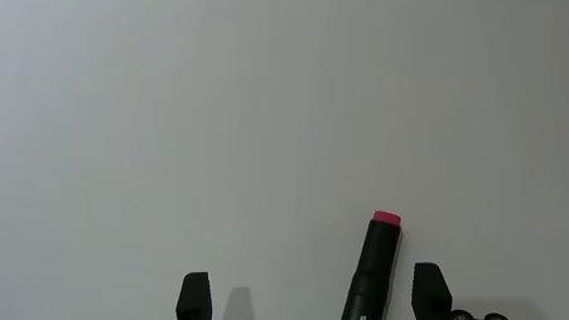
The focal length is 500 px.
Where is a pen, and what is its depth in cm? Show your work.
Position in the image: (363, 306)
Endpoints: (347, 295), (387, 306)
Span in pixels = √((387 - 347)² + (306 - 295)²) = 41 px
True span ≈ 1.7 cm
Depth = focal length · true span / span in pixels = 500 · 1.7 / 41 = 20.7 cm
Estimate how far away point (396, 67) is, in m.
0.272
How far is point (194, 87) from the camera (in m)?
0.274
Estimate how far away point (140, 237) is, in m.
0.234
